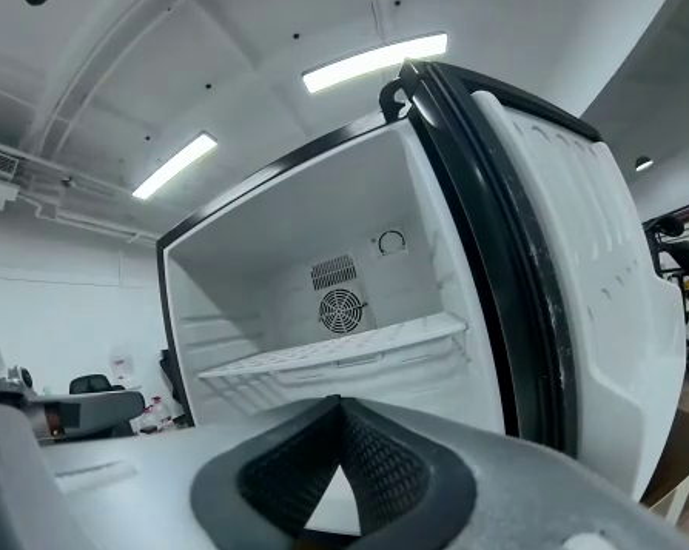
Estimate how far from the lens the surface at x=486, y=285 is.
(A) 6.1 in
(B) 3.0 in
A
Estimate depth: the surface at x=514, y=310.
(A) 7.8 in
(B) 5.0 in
B
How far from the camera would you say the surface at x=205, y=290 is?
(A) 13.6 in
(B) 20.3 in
A
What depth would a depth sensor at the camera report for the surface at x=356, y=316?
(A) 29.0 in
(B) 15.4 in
B
